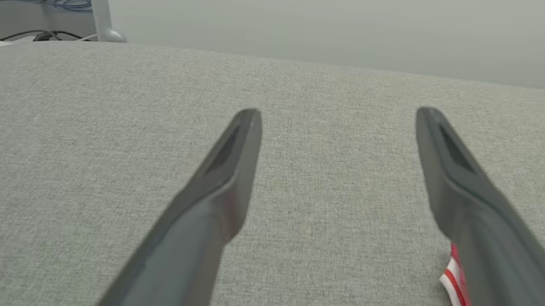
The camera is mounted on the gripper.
[request] 200 mm — is point (440, 177) closer than that to the camera?
[reply] Yep.
[request] 100 mm — is point (480, 228) closer than that to the camera?
[reply] Yep.
[request] 700 mm — is point (110, 145) closer than that to the camera?
[reply] Yep.
[request] 40 mm — is point (481, 222) closer than that to the camera?
[reply] Nope.
[request] 500 mm — is point (338, 241) closer than that to the camera?
[reply] Yep.
